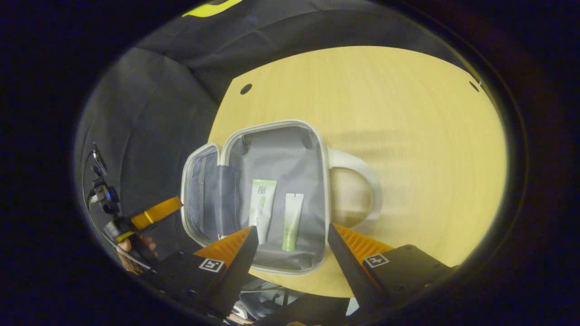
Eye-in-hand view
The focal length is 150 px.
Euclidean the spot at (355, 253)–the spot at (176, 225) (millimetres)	1039
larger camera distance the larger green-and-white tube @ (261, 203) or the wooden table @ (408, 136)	larger green-and-white tube
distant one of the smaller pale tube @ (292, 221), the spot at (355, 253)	smaller pale tube @ (292, 221)
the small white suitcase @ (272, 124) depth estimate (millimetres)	258
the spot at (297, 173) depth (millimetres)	275
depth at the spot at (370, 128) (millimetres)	225
